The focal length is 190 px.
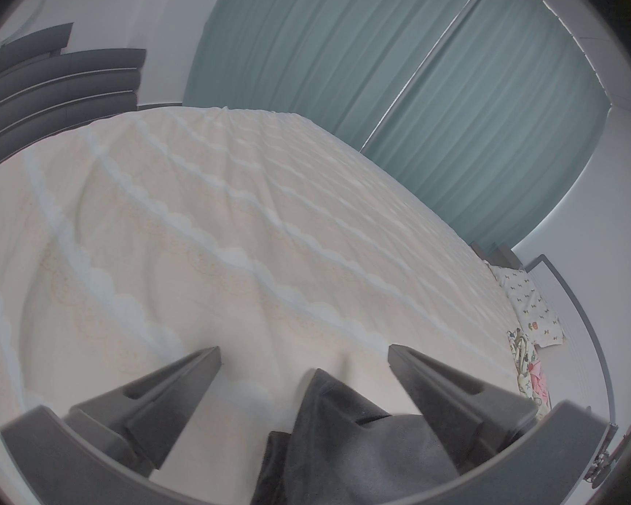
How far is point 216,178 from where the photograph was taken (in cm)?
19.5

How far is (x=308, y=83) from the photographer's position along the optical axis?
3.543 feet

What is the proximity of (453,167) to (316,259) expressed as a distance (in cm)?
153.5

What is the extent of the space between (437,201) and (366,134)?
748 mm

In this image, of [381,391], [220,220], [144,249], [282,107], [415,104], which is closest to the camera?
[144,249]

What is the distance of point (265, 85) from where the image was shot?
3.762ft

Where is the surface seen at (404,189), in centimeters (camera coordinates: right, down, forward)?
(47.3, -33.1, 92.9)

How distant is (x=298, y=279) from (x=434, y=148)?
1.49 metres

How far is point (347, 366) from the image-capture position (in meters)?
0.12

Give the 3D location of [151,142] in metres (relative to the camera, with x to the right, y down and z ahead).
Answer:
(-0.205, -0.142, 0.168)

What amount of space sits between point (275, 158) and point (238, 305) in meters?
0.28

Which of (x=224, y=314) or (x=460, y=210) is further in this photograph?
(x=460, y=210)

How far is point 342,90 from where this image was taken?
105.6 cm

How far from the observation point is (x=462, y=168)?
1.13 m

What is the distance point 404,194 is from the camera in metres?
0.81

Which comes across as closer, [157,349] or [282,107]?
[157,349]

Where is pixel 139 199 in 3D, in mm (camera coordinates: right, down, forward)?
(-155, -49, 124)

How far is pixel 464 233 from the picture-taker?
4.677 feet

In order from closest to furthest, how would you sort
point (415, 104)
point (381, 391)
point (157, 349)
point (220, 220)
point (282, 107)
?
point (157, 349)
point (381, 391)
point (220, 220)
point (415, 104)
point (282, 107)

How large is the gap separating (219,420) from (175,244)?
0.12 m

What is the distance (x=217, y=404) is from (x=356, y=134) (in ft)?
4.91

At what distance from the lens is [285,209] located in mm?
221

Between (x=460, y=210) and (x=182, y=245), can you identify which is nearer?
(x=182, y=245)
